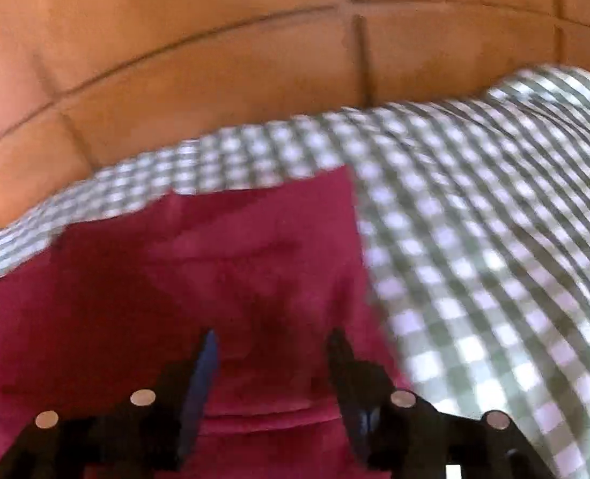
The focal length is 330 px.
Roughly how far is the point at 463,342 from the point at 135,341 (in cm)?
19.7

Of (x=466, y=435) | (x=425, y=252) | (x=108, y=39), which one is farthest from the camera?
(x=108, y=39)

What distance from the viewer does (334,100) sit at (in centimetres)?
41.3

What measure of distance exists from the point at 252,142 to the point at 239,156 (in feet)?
0.072

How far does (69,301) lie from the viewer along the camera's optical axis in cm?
22.2

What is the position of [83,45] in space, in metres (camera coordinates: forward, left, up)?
(0.294, 0.251, 0.246)

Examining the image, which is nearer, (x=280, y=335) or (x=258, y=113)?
(x=280, y=335)

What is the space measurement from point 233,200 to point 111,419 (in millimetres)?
218

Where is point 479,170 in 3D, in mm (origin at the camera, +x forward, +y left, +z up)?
(274, -175, 67)

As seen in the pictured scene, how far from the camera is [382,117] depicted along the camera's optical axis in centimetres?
33.0

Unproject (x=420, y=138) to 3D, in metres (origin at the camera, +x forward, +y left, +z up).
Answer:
(0.305, -0.126, 0.102)

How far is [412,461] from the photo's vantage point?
0.054m

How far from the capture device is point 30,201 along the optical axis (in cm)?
41.4

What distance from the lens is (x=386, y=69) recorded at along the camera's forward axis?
1.276 feet

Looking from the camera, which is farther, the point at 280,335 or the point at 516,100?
the point at 516,100

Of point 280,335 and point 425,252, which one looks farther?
point 425,252

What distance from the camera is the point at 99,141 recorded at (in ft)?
1.263

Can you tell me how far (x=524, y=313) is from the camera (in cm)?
17.0

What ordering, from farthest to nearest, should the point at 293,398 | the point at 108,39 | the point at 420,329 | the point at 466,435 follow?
the point at 108,39 → the point at 420,329 → the point at 293,398 → the point at 466,435

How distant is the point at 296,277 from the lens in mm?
193

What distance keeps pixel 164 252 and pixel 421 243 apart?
0.601ft

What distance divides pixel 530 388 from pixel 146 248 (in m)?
0.274
